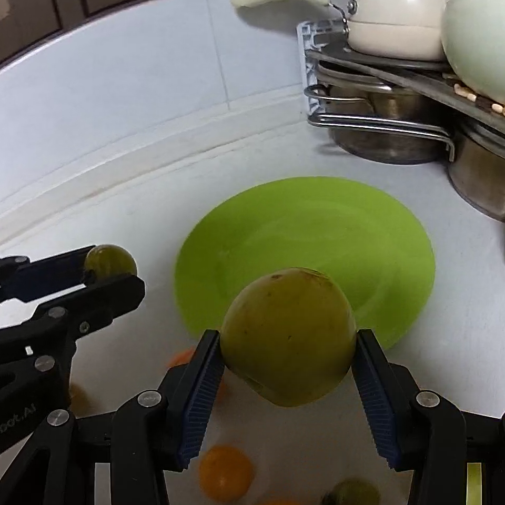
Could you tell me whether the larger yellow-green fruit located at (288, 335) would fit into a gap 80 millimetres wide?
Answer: yes
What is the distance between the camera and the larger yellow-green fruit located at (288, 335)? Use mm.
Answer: 98
